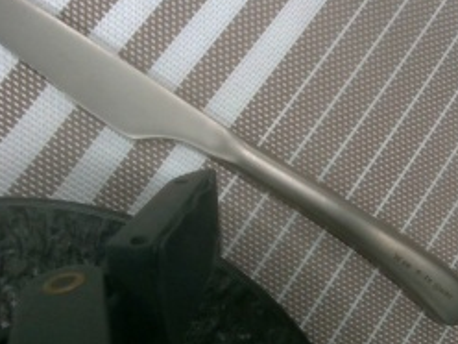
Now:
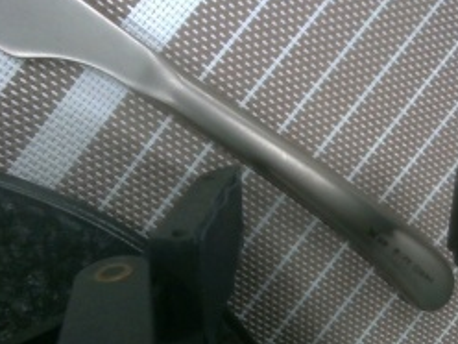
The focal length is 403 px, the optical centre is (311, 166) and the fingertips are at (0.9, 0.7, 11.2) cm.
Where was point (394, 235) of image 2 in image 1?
[415, 259]
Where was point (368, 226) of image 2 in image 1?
[393, 252]
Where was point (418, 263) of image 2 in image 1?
[437, 282]
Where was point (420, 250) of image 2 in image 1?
[438, 271]
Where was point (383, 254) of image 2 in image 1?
[407, 275]
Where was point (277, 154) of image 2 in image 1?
[318, 198]
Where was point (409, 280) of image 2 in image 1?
[431, 297]
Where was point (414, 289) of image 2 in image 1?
[437, 306]
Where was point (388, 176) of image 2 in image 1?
[408, 209]
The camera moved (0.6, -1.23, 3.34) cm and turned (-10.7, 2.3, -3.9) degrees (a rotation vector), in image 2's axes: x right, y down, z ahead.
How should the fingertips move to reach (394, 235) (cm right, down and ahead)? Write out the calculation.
In image 1: (415, 259)
Lens distortion: small
With the camera's turn undone = (415, 259) rotated by (10.7, -2.3, 3.9) degrees = (392, 188)
Disparity in y = 188 - 235 = -47 px
Pixels from centre = 188 - 166 = 22 px
Depth = (focal length * move down - pixels from centre * move ahead) / disparity = (403 * (-1.23) - 22 * 3.34) / (-47) = (-495.69 - 73.48) / (-47) = -569.17 / (-47) = 12.1 cm
Right of the camera = (x - centre x) * depth / focal length = (394 - 311) * 12.1 / 403 = 2.5 cm
Down from the camera = (y - centre y) * depth / focal length = (235 - 166) * 12.1 / 403 = 2.1 cm
From the fingertips = (right, down, depth) - fingertips = (2.5, 2.1, 12.1) - (0.9, 0.7, 11.2) = (1.6, 1.4, 0.9) cm
Between the fingers? maybe
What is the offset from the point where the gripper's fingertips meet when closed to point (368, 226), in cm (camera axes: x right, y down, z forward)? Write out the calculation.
In image 1: (393, 252)
Lens distortion: small
With the camera's turn undone = (393, 252) rotated by (10.7, -2.3, 3.9) degrees = (371, 180)
Disparity in y = 180 - 226 = -46 px
Pixels from centre = 180 - 166 = 14 px
Depth = (focal length * move down - pixels from centre * move ahead) / disparity = (403 * (-1.23) - 14 * 3.34) / (-46) = (-495.69 - 46.76) / (-46) = -542.45 / (-46) = 11.8 cm
Right of the camera = (x - centre x) * depth / focal length = (368 - 311) * 11.8 / 403 = 1.7 cm
Down from the camera = (y - centre y) * depth / focal length = (226 - 166) * 11.8 / 403 = 1.8 cm
From the fingertips = (right, down, depth) - fingertips = (1.7, 1.8, 11.8) - (0.9, 0.7, 11.2) = (0.8, 1.1, 0.6) cm
Between the fingers? maybe
